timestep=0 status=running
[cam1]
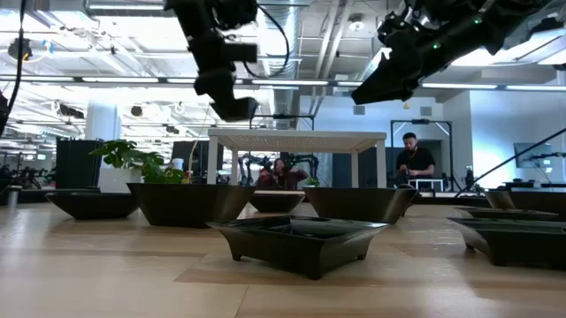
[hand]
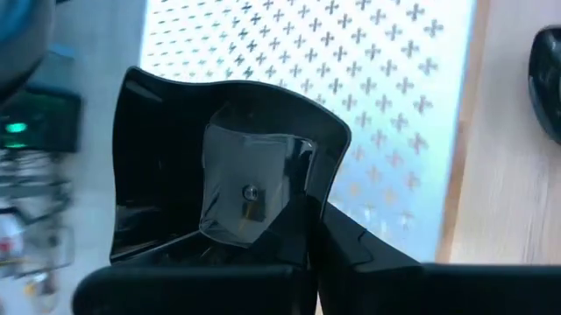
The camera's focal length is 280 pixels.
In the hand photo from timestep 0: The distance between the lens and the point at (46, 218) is 2.47 m.
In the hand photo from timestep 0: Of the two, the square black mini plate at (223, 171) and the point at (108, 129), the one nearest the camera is the square black mini plate at (223, 171).
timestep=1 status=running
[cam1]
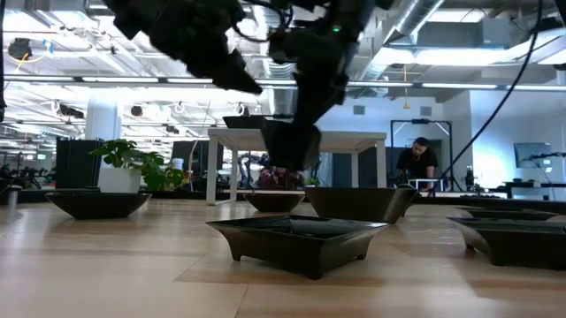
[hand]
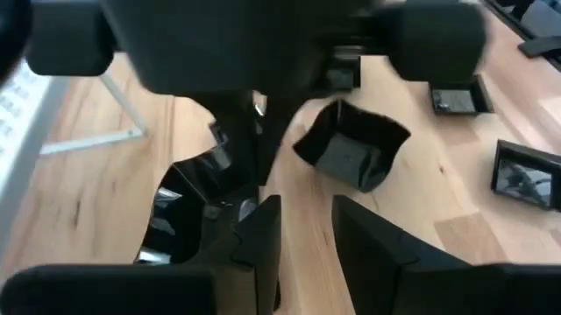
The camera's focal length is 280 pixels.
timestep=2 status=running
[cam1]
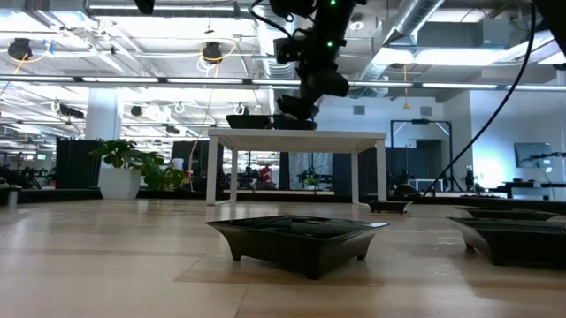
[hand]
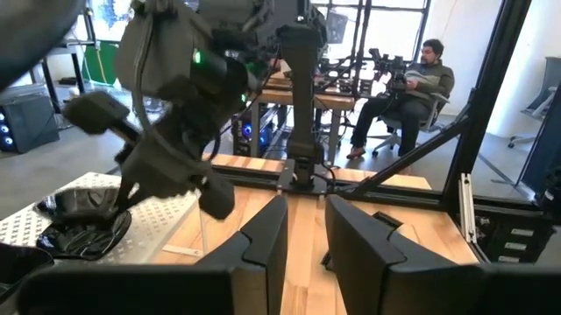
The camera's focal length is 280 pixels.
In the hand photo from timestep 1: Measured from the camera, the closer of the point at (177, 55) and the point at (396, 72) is the point at (177, 55).
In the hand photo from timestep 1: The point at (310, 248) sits 0.25 m from the camera.
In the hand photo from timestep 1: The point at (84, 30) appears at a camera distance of 0.11 m.
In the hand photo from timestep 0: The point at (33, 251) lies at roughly 2.54 m from the camera.
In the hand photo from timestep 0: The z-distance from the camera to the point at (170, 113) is 0.15 m.
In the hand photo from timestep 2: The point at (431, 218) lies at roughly 0.67 m from the camera.
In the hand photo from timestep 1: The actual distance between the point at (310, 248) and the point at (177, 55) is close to 0.22 m.
